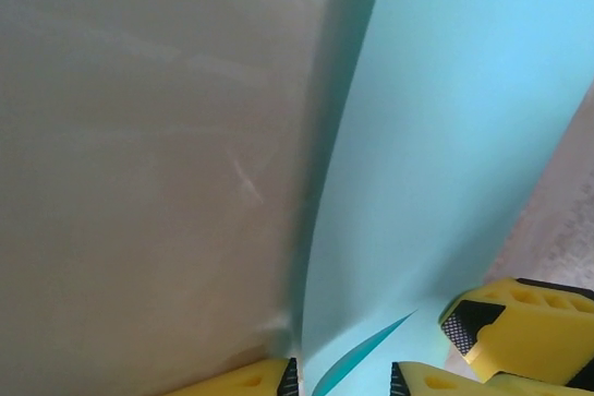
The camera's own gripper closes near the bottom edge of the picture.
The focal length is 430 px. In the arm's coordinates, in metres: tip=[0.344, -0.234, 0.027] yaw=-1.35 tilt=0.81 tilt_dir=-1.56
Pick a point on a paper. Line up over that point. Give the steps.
Paper: pixel (485, 50)
Where the gripper would land: (311, 351)
Gap right in the image ≈ 0.052 m
Gap up in the image ≈ 0.059 m
Image right, in the arm's axes = (cos(yaw), sin(yaw)) = (cos(-1.35), sin(-1.35)) = (0.219, -0.976)
Image up, in the arm's axes = (-sin(yaw), cos(yaw)) = (0.976, 0.219)
Move = gap right × image right + gap up × image up = 0.052 × (0.219, -0.976) + 0.059 × (0.976, 0.219) = (0.069, -0.038) m
Goal = tip + move = (0.344, -0.234) + (0.069, -0.038) = (0.413, -0.272) m
Length of the move = √(0.069² + (-0.038)²) = 0.079 m
Lined up before moving (within 0.02 m)? 0.079 ≥ 0.02, so no
